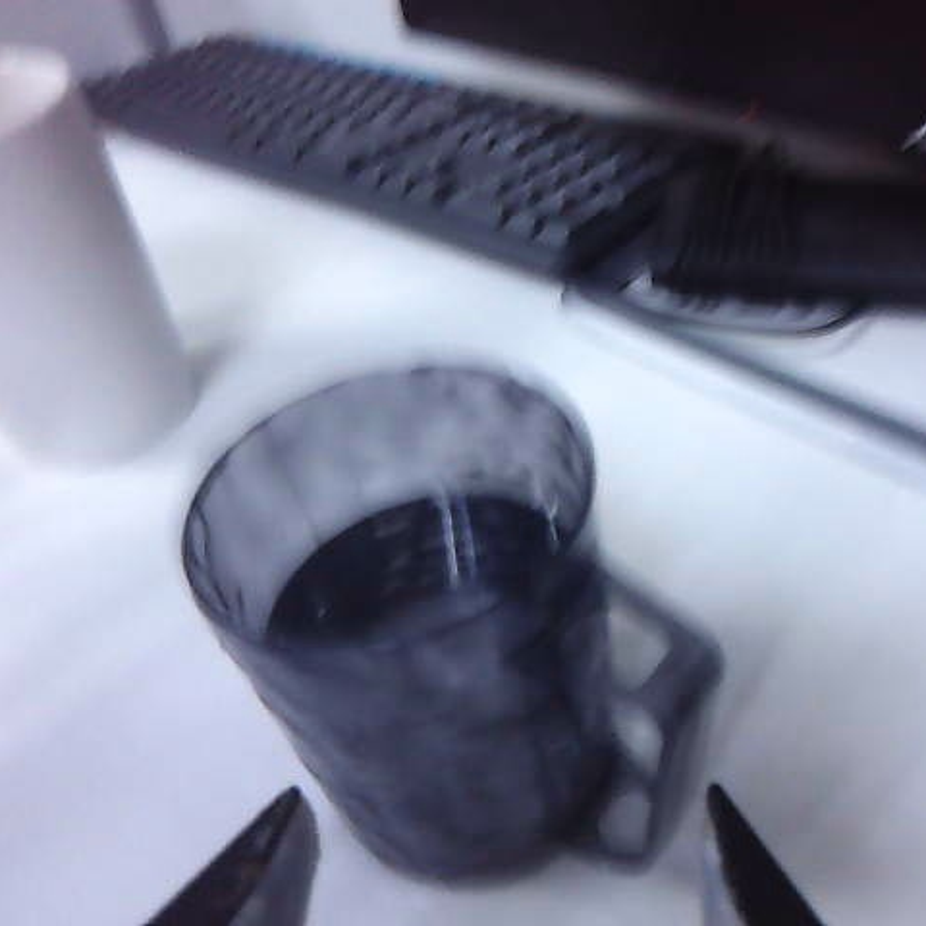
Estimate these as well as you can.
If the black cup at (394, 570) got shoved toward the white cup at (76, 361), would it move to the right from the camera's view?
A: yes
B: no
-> B
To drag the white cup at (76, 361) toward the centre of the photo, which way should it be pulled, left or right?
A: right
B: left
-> A
